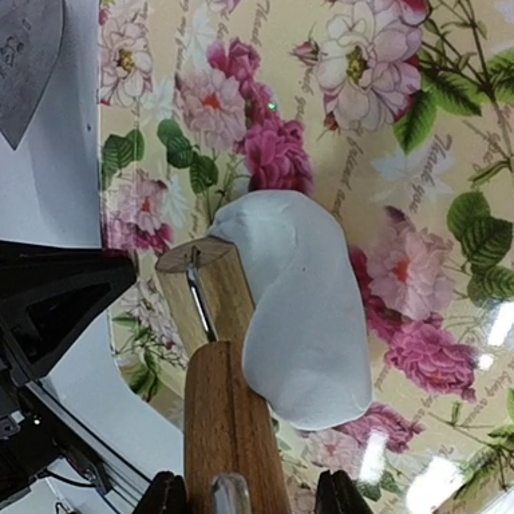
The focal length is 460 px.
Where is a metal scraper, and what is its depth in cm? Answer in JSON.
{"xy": [8, 58], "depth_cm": 20.2}
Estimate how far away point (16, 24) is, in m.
0.199
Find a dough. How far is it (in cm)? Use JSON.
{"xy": [303, 386], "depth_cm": 12.2}
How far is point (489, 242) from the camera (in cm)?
12.2
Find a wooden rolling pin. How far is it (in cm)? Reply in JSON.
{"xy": [228, 422], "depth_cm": 10.2}
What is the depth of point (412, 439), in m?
0.171
